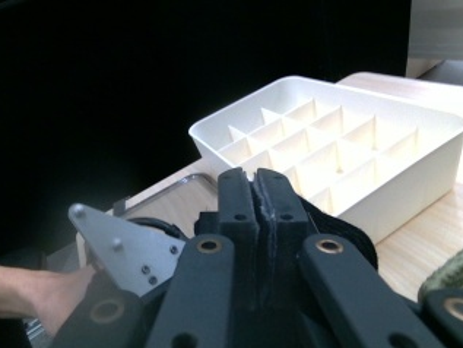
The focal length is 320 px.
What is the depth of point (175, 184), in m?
0.50
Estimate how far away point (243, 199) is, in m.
0.09
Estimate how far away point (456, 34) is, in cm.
132.1
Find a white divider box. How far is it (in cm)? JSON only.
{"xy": [362, 148], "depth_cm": 37.2}
